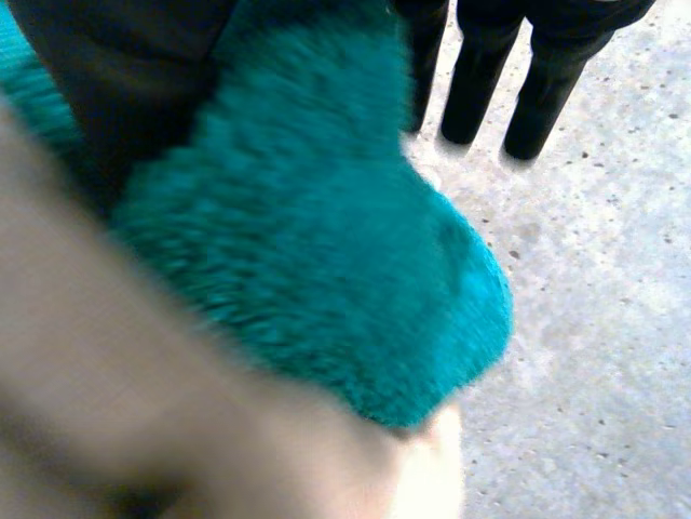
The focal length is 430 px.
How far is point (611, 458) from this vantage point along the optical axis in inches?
19.94

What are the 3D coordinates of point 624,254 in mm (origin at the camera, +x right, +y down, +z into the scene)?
(336, -2, 501)

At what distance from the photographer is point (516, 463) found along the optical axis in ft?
1.70

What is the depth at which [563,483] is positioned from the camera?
1.684 feet

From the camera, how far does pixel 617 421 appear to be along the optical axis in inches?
19.88

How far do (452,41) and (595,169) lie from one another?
0.23 m

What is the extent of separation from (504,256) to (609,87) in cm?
23.5

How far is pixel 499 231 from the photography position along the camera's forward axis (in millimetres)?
516

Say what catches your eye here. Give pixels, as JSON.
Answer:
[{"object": "beige cloth", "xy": [131, 411]}]

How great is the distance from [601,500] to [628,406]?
4.69 inches

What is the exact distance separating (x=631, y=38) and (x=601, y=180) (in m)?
0.17

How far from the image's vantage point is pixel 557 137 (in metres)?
0.51

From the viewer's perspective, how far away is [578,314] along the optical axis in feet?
1.67

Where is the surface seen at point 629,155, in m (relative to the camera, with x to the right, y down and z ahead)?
(0.341, -0.119, 0.498)

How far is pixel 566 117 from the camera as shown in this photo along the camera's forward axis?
1.656ft
